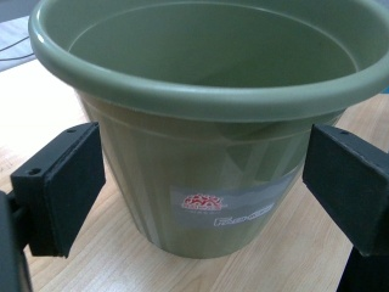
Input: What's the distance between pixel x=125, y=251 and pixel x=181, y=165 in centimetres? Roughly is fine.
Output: 16 centimetres
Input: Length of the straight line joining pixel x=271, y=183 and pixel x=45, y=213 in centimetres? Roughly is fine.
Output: 12 centimetres
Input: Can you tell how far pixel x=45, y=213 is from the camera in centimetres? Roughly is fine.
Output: 7 centimetres
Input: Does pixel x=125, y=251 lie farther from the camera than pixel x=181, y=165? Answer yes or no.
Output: yes
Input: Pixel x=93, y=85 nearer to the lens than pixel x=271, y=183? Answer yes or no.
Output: yes
